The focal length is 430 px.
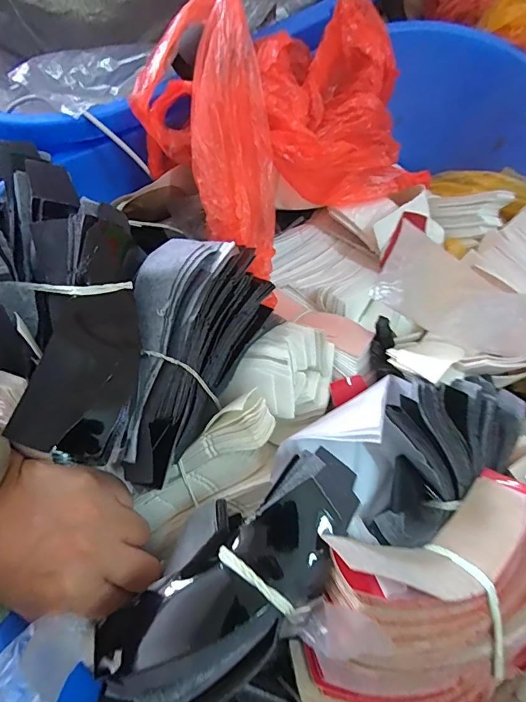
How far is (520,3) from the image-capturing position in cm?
38.8

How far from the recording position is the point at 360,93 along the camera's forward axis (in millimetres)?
337

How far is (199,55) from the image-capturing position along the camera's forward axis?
286 millimetres

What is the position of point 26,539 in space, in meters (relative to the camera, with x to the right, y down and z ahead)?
(-0.132, 0.105, 0.231)

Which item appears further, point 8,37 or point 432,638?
point 8,37

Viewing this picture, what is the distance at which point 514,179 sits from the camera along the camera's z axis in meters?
0.40

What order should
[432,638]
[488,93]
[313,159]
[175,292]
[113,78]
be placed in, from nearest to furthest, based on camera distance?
[432,638]
[175,292]
[313,159]
[113,78]
[488,93]

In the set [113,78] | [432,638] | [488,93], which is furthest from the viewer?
[488,93]

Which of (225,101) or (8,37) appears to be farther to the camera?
(8,37)

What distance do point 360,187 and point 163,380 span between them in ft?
0.75

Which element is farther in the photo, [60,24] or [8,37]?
[8,37]

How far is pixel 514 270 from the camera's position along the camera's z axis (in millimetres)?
347

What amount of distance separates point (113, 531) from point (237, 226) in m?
0.22

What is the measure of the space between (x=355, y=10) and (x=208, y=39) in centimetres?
12.1

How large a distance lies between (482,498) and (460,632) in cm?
8.0

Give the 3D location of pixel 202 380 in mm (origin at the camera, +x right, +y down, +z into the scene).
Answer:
(-40, 20, 284)

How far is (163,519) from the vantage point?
29.6 centimetres

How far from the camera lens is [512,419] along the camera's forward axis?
283 millimetres

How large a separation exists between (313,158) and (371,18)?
122 mm

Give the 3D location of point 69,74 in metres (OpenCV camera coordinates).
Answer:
(-0.147, -0.208, 0.335)

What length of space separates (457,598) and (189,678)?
0.14m

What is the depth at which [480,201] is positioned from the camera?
376 millimetres

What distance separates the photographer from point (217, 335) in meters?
0.29
